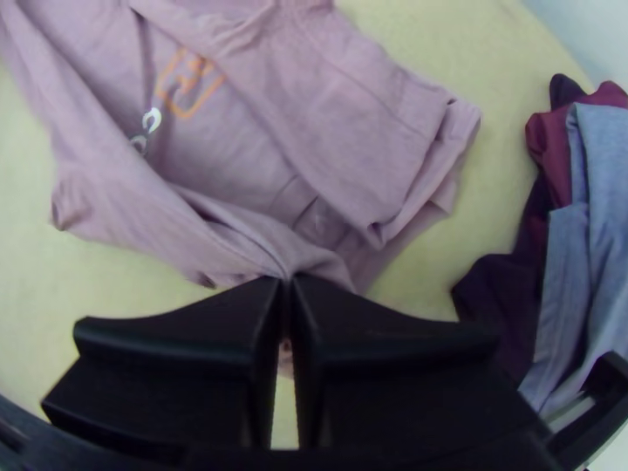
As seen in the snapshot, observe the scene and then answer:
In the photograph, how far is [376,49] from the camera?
0.160 metres

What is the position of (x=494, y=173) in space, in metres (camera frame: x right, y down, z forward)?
(0.139, -0.043, 0.195)

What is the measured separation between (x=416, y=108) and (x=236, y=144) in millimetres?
113

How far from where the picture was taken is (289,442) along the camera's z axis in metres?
0.193

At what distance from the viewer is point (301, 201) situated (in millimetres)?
184

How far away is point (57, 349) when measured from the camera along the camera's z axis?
17.6 cm

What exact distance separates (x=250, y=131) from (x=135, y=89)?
0.089 m

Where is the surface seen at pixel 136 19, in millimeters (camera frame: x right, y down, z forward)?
(-133, -161, 153)

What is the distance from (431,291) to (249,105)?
0.569ft

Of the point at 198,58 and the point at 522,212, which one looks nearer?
the point at 198,58

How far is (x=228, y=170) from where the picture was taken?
17.9 centimetres

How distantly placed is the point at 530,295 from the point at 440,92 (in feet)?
0.502

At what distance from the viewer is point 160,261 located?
7.11 inches

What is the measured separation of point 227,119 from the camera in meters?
0.176

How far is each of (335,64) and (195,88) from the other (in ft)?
0.309

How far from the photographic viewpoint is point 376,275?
0.626 feet

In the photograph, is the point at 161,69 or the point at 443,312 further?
the point at 443,312

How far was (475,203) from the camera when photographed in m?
0.195

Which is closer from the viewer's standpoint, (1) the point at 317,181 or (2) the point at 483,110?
(1) the point at 317,181

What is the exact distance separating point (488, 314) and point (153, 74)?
0.941 feet

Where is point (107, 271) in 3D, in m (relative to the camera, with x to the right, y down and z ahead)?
(-0.146, 0.031, 0.178)
